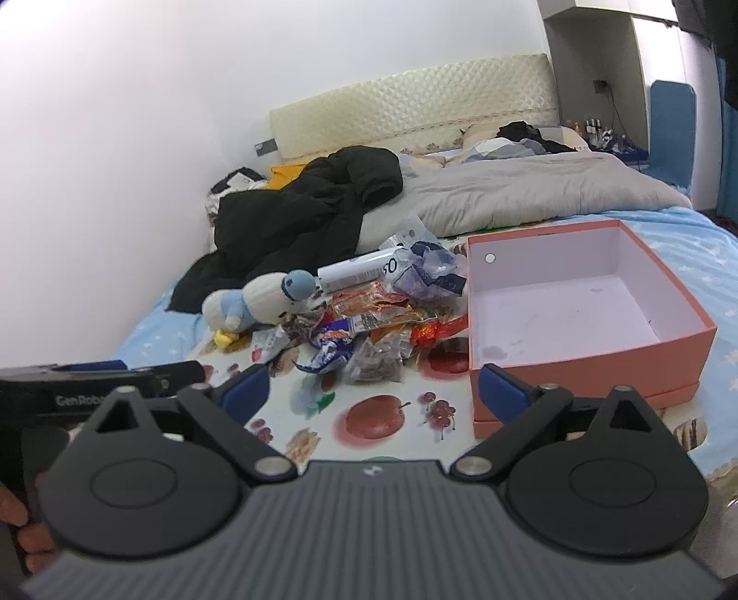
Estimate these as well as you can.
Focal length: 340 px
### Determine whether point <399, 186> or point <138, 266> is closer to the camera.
Point <399, 186>.

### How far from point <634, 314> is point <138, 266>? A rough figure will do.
Around 1789 millimetres.

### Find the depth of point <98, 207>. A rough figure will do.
Around 1097 millimetres.

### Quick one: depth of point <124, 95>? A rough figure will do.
Around 1183 millimetres.

